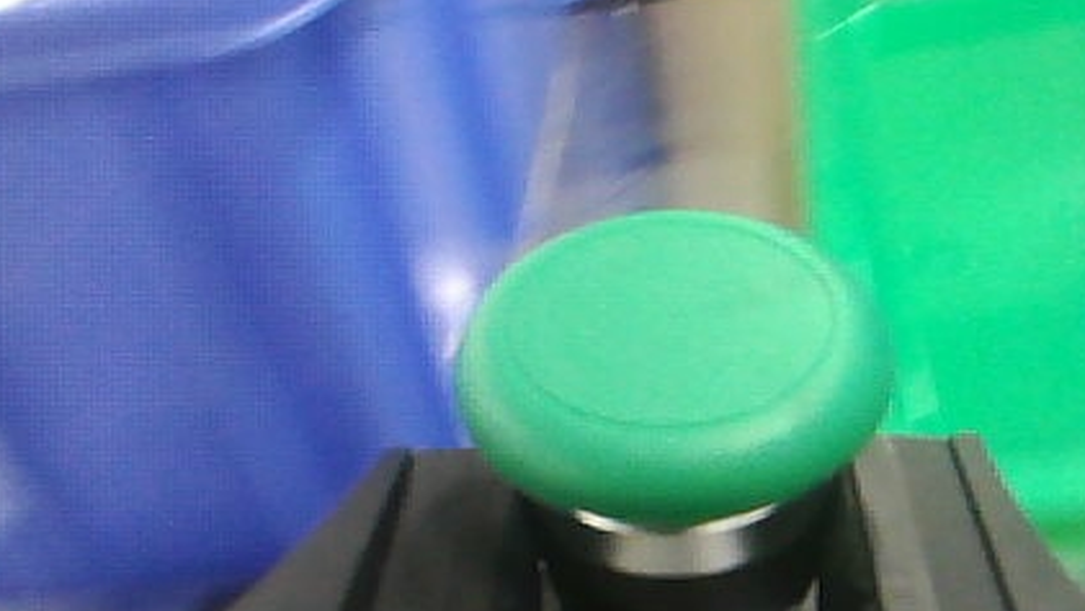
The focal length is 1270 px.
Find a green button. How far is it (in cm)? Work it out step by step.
Position in the image: (671, 367)
Edges: (467, 418), (874, 316)
Size in pixels = sqrt((874 - 467)^2 + (418 - 316)^2) = 420 px
True size ≈ 3.3 cm
Depth = focal length * true size / size in pixels = 1270 * 3.3 / 420 = 10.0 cm
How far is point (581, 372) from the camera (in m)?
0.098
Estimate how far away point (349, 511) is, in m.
0.102
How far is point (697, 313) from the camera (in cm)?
10.3
